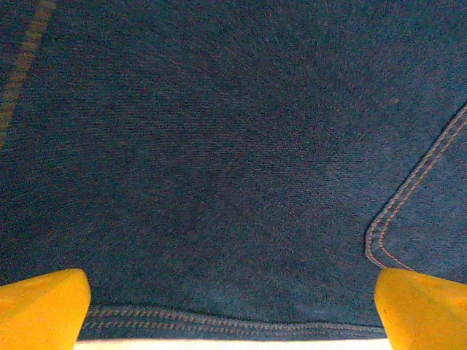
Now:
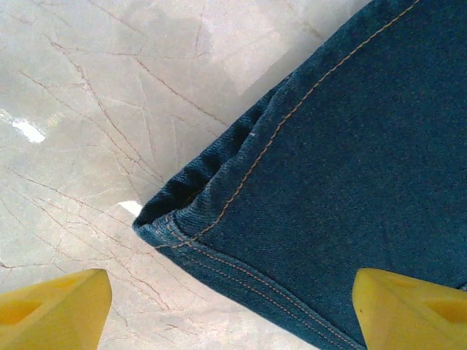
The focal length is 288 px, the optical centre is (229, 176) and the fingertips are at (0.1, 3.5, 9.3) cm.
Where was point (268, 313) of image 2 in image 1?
[150, 334]
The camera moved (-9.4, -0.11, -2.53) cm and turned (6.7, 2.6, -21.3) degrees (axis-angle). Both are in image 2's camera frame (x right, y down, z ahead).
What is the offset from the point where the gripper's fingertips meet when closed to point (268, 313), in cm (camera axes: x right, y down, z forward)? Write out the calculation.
Match in image 1: (150, 334)
Lens distortion: small
Corrected for the turn = (150, 334) rotated by (-6.7, -2.6, 21.3) degrees = (67, 337)
Disparity in x = 67 - 268 = -201 px
Pixels from centre = 67 - 229 = -162 px
Depth = (focal length · move right - pixels from centre · move ahead) / disparity = (288 · (-9.4) - (-162) · (-2.53)) / (-201) = (-2707.2 - 409.86) / (-201) = -3117.06 / (-201) = 15.5 cm
Right of the camera ≈ 2.2 cm
Down from the camera ≈ 7.5 cm
Offset = (right, down, depth) - fingertips = (2.2, 7.5, 15.5) - (0.1, 3.5, 9.3) = (2.1, 4.0, 6.2) cm
Between the fingers? no
